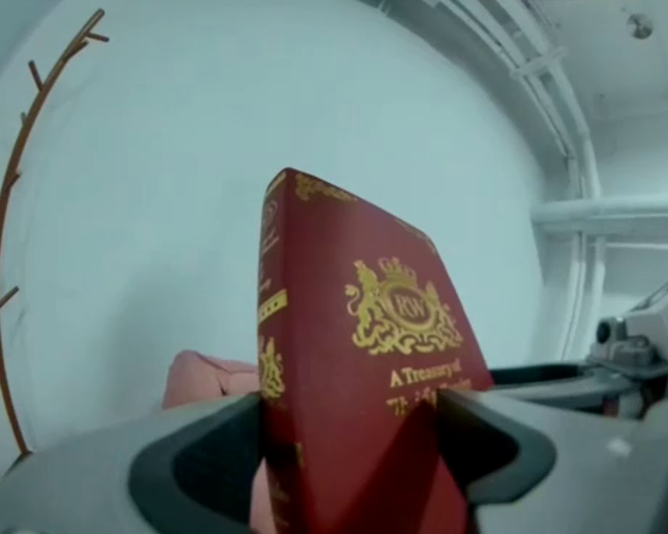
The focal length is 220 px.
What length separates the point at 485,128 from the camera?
1247 mm

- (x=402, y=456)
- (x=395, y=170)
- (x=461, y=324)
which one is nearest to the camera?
(x=402, y=456)

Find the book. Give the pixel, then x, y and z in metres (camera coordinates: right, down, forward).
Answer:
[359,399], at (0.011, 0.059, 0.086)

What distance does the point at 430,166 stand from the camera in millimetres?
1045

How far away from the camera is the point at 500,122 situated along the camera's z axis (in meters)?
1.333

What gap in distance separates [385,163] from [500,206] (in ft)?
3.258

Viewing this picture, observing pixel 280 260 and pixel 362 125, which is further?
pixel 362 125

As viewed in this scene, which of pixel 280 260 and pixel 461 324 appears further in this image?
pixel 461 324

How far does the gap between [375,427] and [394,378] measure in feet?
0.085

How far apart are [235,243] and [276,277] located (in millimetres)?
717

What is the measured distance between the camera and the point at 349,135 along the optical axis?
0.884 metres

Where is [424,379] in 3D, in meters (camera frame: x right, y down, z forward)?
(0.049, 0.061, 0.104)

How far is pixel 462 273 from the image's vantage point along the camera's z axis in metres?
1.146

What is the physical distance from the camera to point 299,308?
0.322 ft

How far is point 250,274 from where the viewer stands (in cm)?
76.0

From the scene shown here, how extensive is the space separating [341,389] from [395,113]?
1.246 m

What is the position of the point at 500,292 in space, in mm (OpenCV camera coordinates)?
(1179, 162, 1310)

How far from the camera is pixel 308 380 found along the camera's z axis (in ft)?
0.272
